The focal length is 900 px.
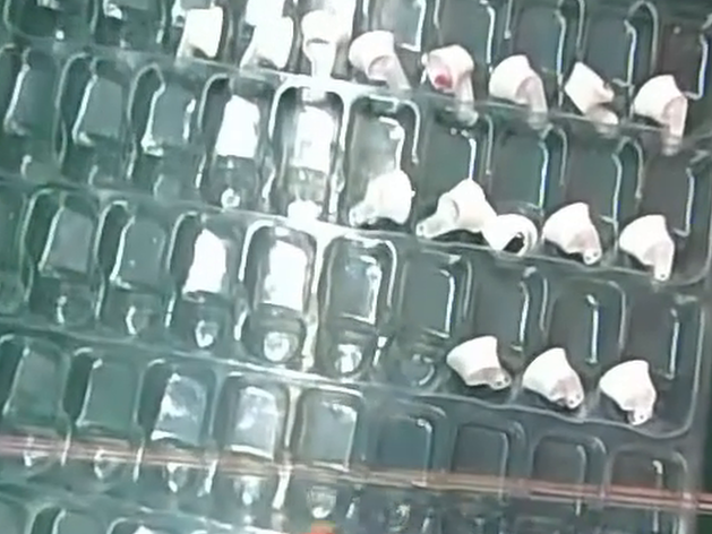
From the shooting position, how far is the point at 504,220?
0.307 m

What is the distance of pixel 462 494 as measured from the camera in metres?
0.298

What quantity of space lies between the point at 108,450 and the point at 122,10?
0.155m

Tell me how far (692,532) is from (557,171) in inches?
4.96

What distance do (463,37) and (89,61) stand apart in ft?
0.426

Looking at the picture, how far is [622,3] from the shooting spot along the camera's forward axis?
1.019ft

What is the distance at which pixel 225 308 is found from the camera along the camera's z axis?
11.87 inches

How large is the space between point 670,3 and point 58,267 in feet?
0.737

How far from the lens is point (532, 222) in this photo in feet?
1.000

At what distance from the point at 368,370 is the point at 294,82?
98mm

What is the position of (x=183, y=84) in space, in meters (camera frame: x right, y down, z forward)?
(-0.059, -0.063, 0.309)

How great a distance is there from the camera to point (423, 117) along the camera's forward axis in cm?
30.1

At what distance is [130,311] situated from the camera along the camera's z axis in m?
0.310

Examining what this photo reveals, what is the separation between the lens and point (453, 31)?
32.0 cm

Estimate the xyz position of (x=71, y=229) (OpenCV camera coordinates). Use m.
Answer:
(-0.096, -0.013, 0.302)

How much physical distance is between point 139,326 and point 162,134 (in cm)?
6.7

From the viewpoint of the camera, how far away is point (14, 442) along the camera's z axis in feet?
0.998

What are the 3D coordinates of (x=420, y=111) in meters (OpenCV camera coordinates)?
(0.021, -0.052, 0.300)
